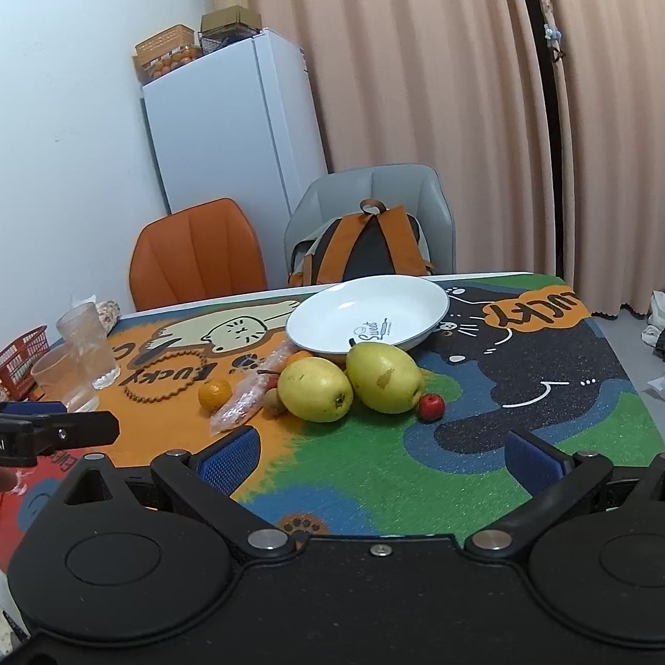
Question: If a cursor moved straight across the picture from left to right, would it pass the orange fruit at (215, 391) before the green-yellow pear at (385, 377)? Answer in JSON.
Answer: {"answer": "yes"}

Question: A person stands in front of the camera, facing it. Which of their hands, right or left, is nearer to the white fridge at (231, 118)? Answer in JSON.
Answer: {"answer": "right"}

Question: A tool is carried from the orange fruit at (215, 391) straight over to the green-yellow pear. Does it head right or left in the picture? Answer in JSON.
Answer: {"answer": "right"}

